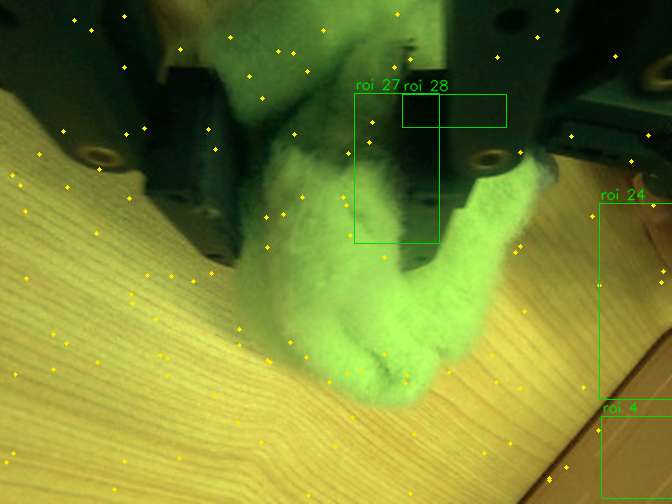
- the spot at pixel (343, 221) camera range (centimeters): 7.8
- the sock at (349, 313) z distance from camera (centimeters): 8.7
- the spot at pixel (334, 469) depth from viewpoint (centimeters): 15.7
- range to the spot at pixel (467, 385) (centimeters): 16.8
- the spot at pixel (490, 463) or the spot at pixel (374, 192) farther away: spot at pixel (490, 463)
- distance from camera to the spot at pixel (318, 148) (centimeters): 7.8
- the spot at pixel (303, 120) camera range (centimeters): 8.0
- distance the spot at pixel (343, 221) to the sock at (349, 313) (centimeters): 1.9
